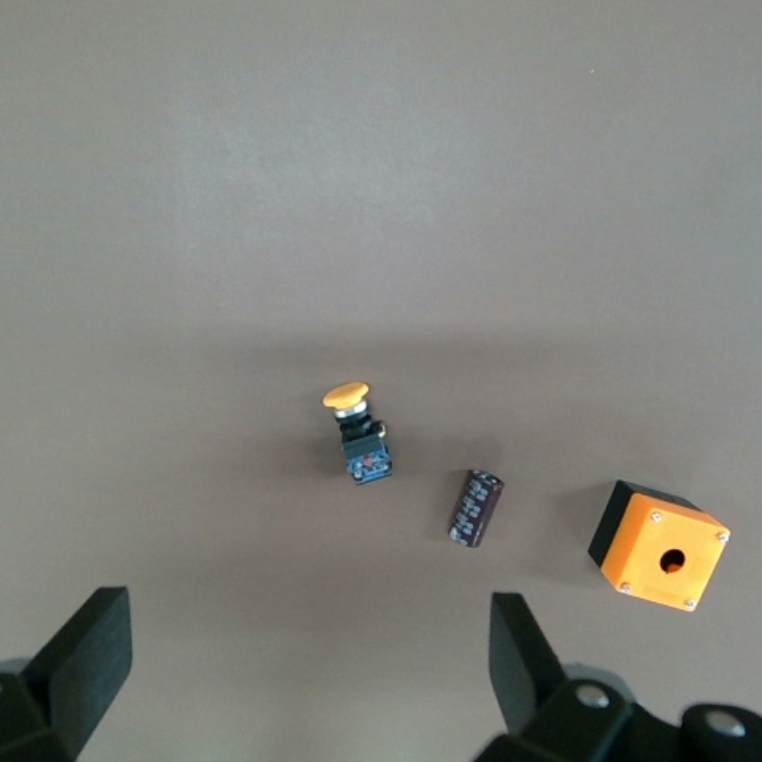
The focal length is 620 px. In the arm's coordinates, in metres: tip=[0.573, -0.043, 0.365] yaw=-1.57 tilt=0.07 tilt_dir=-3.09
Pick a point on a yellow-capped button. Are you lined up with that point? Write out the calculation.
Yellow-capped button: at (346, 396)
Spot straight below the gripper: (337, 375)
Error right in the image ≈ 0.008 m
Error up in the image ≈ -0.013 m
Image right, in the arm's axes = (cos(yaw), sin(yaw)) = (cos(-1.57), sin(-1.57)) = (0.001, -1.000)
Image up, in the arm's axes = (-sin(yaw), cos(yaw)) = (1.000, 0.001)
Move = error right · image right + error up · image up = 0.008 · (0.001, -1.000) + (-0.013) · (1.000, 0.001) = (-0.013, -0.008) m
Target = tip + move = (0.573, -0.043) + (-0.013, -0.008) = (0.560, -0.051) m
Length of the move = √((-0.013)² + (-0.008)²) = 0.015 m
Lined up (within 0.02 m)? 0.015 < 0.02, so yes
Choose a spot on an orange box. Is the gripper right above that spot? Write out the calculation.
Orange box: at (658, 546)
Spot straight below the gripper: (337, 375)
Error right in the image ≈ 0.258 m
Error up in the image ≈ -0.136 m
Image right, in the arm's axes = (cos(yaw), sin(yaw)) = (cos(-1.57), sin(-1.57)) = (0.001, -1.000)
Image up, in the arm's axes = (-sin(yaw), cos(yaw)) = (1.000, 0.001)
Move = error right · image right + error up · image up = 0.258 · (0.001, -1.000) + (-0.136) · (1.000, 0.001) = (-0.136, -0.258) m
Target = tip + move = (0.573, -0.043) + (-0.136, -0.258) = (0.437, -0.301) m
Length of the move = √((-0.136)² + (-0.258)²) = 0.292 m
Lined up (within 0.02 m)? 0.292 ≥ 0.02, so no
